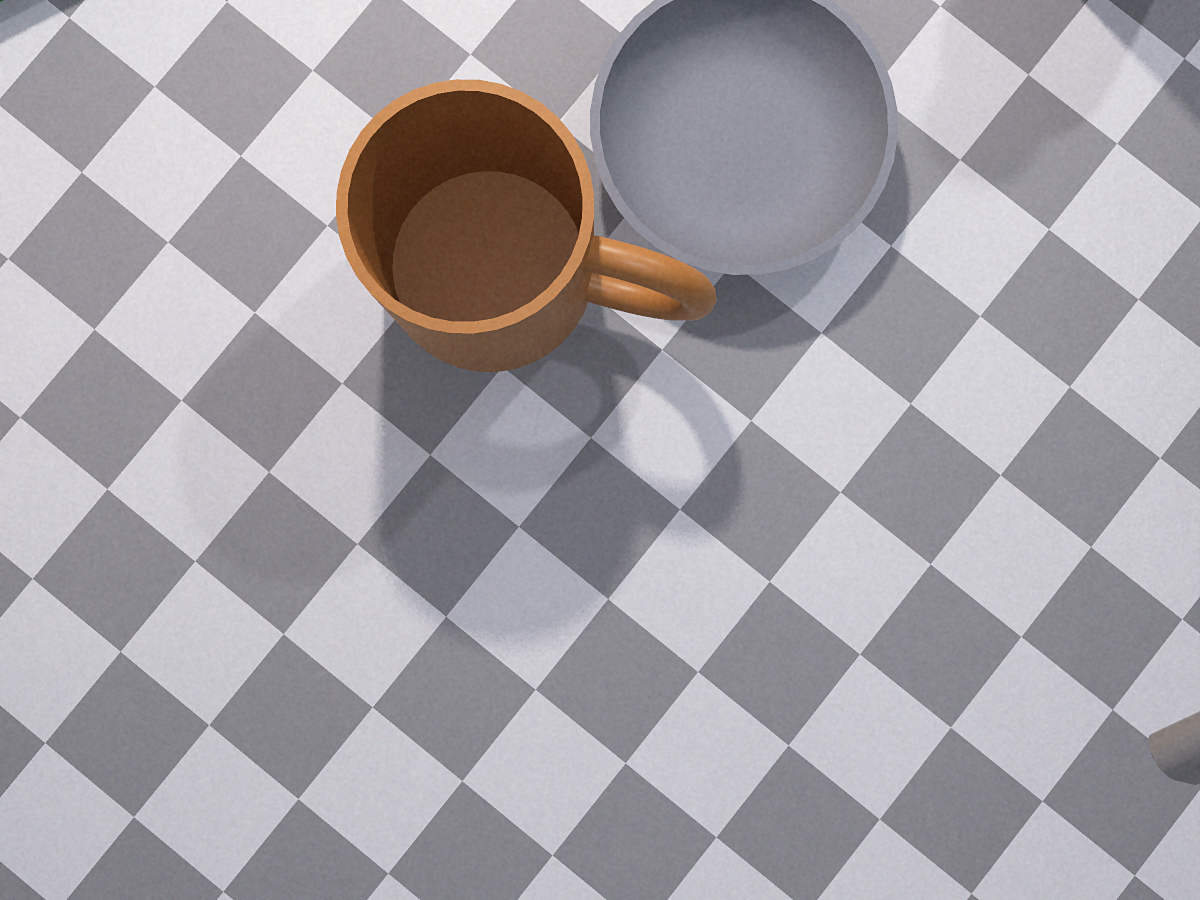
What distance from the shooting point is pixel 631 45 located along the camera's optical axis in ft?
1.253

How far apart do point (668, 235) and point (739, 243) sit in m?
0.023

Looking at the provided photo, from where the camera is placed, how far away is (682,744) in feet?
1.268

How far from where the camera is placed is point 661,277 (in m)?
0.329

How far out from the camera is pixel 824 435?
393 millimetres

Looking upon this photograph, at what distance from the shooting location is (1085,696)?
38.8cm

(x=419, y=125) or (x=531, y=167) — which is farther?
(x=531, y=167)

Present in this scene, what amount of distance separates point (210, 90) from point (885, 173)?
21.3 centimetres

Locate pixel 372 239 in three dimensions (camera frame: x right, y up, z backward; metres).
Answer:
(-0.064, 0.060, -0.356)

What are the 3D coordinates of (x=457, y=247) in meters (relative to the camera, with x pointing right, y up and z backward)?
(-0.045, 0.063, -0.392)

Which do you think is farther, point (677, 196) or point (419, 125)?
point (677, 196)

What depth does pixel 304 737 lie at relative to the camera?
38.6 cm

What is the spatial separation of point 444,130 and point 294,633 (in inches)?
6.26

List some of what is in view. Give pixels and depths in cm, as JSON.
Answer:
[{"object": "bowl", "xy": [743, 130], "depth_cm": 39.5}]

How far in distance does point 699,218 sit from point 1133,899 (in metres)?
0.248

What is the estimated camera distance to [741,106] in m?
0.396

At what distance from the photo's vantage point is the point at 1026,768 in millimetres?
386
